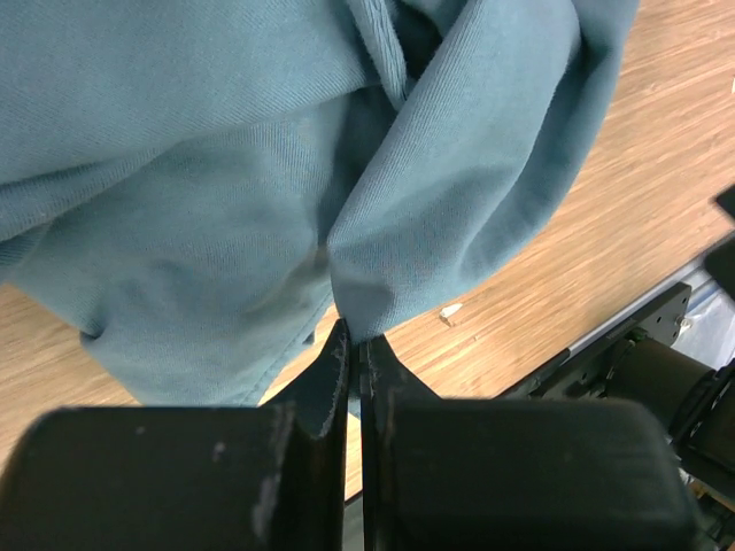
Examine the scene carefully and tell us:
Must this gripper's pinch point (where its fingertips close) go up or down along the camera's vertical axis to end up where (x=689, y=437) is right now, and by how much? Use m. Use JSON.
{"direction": "down", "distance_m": 0.089}

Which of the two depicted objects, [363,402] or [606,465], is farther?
[363,402]

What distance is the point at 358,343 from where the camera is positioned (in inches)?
4.96

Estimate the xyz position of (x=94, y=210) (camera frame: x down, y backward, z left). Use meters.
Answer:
(-0.017, -0.115, 0.070)

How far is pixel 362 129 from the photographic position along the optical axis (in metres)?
0.141

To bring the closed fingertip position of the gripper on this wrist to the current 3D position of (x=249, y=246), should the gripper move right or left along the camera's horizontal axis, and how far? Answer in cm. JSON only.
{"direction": "left", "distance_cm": 3.2}

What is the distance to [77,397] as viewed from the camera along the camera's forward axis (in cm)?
15.2

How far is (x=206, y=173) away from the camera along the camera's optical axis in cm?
12.2

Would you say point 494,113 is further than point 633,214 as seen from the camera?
No

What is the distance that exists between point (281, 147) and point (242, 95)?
21 mm

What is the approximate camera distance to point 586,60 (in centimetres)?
16.3

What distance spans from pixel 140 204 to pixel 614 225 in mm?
293

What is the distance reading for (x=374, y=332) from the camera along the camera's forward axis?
5.01 inches

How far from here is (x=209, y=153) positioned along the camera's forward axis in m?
0.119

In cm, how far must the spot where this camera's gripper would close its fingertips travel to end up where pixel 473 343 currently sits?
13.7

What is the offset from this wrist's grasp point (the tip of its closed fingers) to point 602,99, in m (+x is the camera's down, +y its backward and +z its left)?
(-0.084, -0.016, -0.090)

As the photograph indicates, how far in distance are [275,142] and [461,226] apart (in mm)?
58

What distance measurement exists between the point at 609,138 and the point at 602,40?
117mm

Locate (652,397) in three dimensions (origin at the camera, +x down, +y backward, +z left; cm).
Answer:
(8.8, -32.7, -20.8)

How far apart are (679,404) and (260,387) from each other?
299 mm

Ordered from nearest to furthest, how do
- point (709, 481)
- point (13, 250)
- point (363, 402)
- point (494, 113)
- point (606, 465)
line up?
point (606, 465), point (363, 402), point (13, 250), point (494, 113), point (709, 481)

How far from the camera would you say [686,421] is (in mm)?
306

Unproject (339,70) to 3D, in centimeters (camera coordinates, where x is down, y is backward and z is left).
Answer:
(-5.5, -11.9, 0.8)

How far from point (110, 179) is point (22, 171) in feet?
0.057

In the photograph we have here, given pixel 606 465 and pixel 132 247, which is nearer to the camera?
pixel 606 465

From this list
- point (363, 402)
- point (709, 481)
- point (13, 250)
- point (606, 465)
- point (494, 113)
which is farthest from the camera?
point (709, 481)

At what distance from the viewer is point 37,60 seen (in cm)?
8.5
